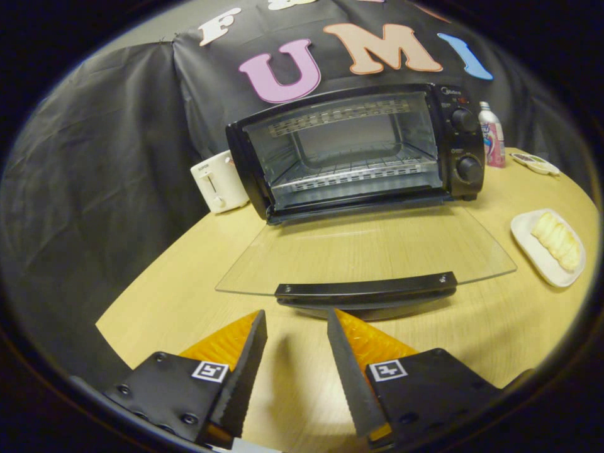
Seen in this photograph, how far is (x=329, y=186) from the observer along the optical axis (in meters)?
0.310

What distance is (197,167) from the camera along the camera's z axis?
0.445 metres

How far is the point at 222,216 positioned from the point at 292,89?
560 millimetres

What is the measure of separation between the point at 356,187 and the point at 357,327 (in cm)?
23.7

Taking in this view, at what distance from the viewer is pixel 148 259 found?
22.04 inches

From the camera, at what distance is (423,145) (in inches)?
9.82

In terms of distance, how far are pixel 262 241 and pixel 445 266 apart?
0.254 m

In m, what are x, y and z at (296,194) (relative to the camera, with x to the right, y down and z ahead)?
(-0.009, -0.059, 0.322)

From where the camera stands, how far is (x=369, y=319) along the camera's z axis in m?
0.139

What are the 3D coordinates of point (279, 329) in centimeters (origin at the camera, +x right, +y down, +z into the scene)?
(-2.0, 10.3, 15.8)

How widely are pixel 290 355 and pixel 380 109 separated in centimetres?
35.9

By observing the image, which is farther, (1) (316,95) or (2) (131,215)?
(2) (131,215)

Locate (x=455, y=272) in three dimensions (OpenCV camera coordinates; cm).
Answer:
(14.1, 4.7, 14.6)

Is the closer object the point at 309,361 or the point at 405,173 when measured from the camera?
the point at 309,361

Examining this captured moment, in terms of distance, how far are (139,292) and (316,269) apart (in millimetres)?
355

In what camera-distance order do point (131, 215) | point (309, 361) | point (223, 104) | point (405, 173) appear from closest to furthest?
point (309, 361), point (405, 173), point (131, 215), point (223, 104)

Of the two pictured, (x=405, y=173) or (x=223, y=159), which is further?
(x=223, y=159)

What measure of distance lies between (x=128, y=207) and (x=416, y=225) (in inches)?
30.73

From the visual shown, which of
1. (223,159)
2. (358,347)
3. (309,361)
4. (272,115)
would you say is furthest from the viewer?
(223,159)

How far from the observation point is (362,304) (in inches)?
5.37

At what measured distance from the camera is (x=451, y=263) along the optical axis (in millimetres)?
158

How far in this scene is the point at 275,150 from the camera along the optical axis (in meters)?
0.320

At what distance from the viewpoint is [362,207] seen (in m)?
0.263
